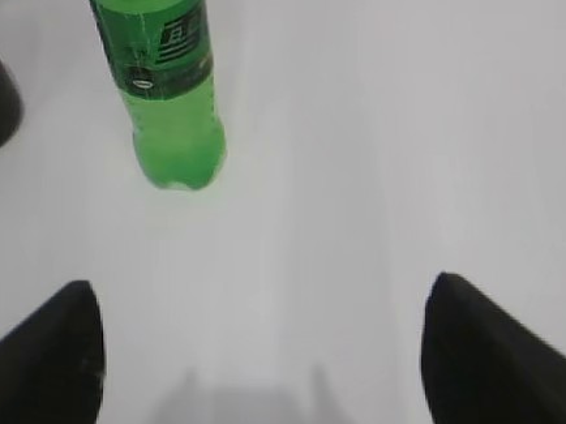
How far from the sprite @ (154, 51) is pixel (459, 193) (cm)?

Approx. 21.0 cm

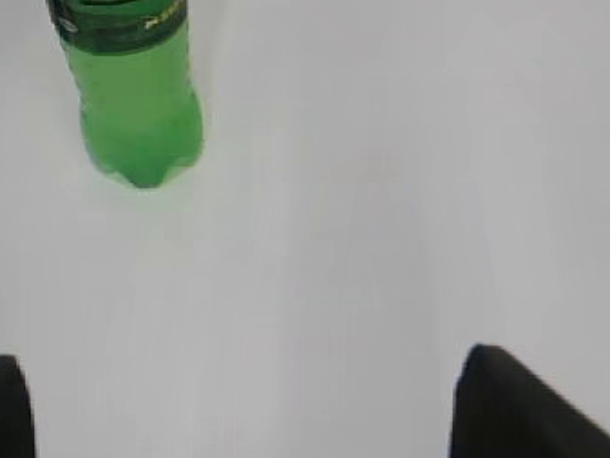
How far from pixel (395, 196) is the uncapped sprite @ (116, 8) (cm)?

Approx. 16.0 cm

